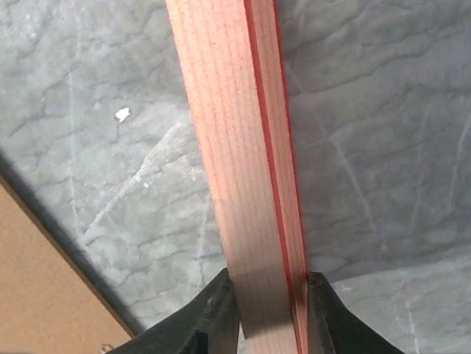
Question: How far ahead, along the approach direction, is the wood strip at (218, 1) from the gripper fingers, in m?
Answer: 0.009 m

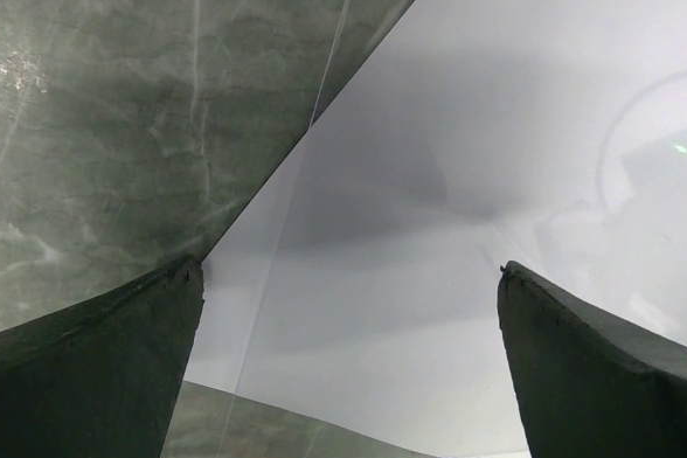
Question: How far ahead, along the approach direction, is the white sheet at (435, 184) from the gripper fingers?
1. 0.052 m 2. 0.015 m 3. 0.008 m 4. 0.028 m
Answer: 4.

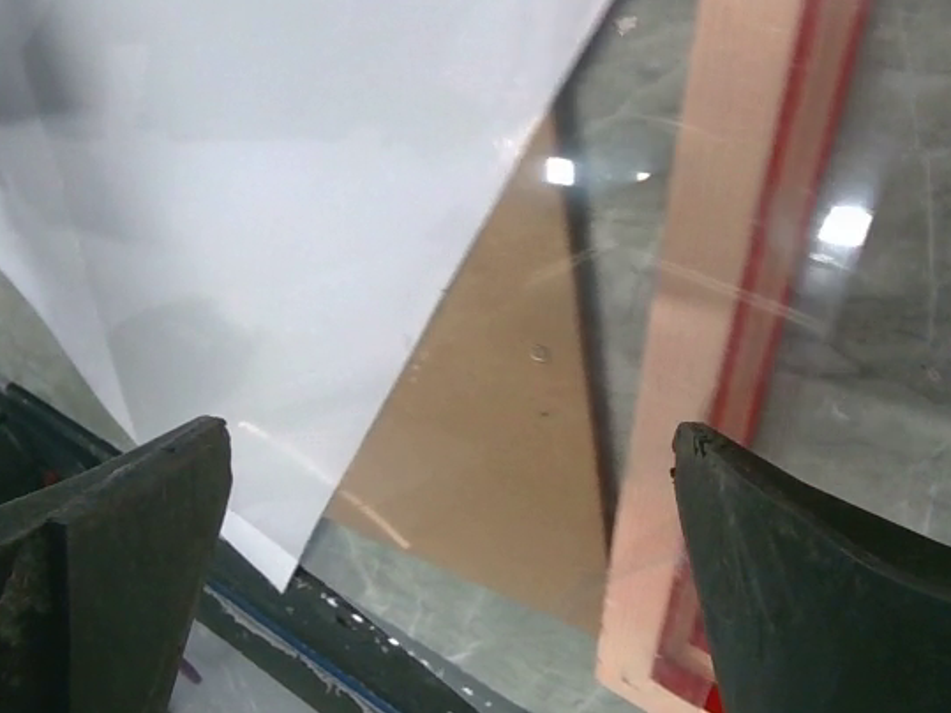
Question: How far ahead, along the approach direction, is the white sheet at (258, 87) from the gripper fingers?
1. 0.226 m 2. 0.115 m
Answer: 2.

